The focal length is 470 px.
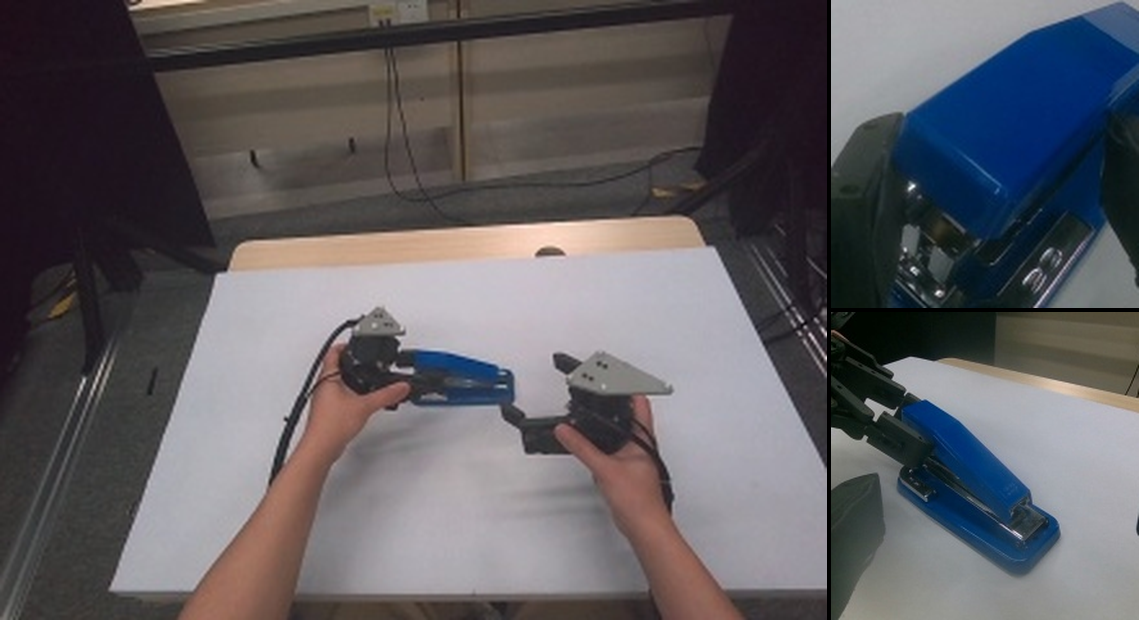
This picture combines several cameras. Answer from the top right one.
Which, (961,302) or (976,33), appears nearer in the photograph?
(961,302)

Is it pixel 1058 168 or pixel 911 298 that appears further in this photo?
pixel 911 298

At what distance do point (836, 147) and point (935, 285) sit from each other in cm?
6.0

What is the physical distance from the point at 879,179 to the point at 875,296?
0.060 ft

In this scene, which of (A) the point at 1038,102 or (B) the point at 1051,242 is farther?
(B) the point at 1051,242

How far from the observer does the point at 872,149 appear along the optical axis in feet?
0.27

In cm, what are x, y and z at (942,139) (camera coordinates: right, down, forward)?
(-0.7, -0.3, 7.7)

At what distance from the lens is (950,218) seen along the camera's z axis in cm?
8.1

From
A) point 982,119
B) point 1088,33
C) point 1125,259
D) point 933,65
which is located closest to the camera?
point 982,119

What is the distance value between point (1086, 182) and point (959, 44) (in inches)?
3.31

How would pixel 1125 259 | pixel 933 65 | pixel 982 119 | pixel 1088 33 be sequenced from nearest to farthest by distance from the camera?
1. pixel 982 119
2. pixel 1088 33
3. pixel 1125 259
4. pixel 933 65

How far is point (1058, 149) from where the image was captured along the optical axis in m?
0.08

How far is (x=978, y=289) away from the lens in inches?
4.63

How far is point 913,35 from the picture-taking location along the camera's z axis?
0.18m

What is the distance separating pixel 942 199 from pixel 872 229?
1.3 centimetres

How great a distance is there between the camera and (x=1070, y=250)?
13.0 cm

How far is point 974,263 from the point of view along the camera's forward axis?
114 mm

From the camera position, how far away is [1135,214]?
8.3cm

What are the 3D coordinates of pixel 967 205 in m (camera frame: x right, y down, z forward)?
(-0.003, 0.008, 0.077)

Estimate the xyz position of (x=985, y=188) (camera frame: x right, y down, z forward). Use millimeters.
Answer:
(0, 5, 75)

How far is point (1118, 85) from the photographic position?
10.0cm
